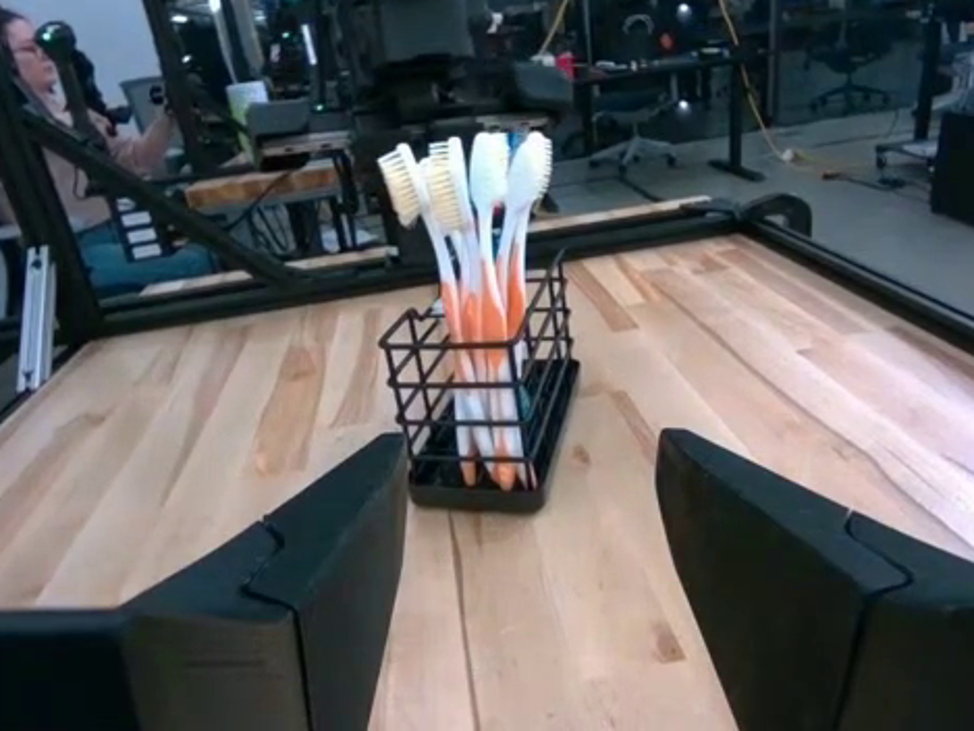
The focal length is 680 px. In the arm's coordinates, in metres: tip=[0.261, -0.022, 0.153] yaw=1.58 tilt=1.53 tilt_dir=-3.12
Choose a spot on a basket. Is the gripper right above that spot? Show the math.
Basket: pixel (484, 408)
Spot straight below the gripper: below the picture
Gap right in the picture ≈ -0.026 m
Gap up in the picture ≈ 0.212 m
Picture right, in the arm's axes = (cos(yaw), sin(yaw)) = (cos(1.58), sin(1.58)) = (-0.009, 1.000)
Picture up, in the arm's axes = (-sin(yaw), cos(yaw)) = (-1.000, -0.009)
Move = gap right · picture right + gap up · picture up = -0.026 · (-0.009, 1.000) + 0.212 · (-1.000, -0.009) = (-0.212, -0.028) m
New position = tip + move = (0.261, -0.022) + (-0.212, -0.028) = (0.049, -0.050) m
Distance to move = √((-0.212)² + (-0.028)²) = 0.214 m
Lined up (within 0.02 m)? 0.214 ≥ 0.02, so no
